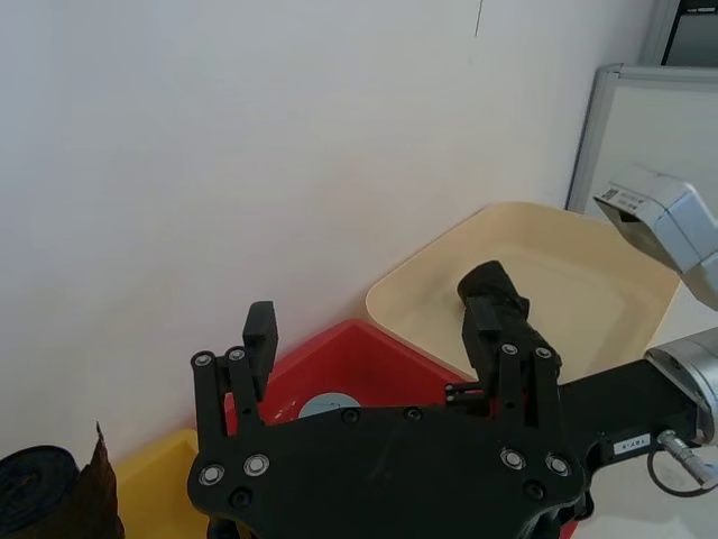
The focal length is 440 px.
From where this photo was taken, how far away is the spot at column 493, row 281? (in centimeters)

54.3 cm

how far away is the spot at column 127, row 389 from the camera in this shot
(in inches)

11.8 in

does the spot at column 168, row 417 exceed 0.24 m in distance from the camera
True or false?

true

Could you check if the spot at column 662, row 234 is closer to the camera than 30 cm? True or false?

true

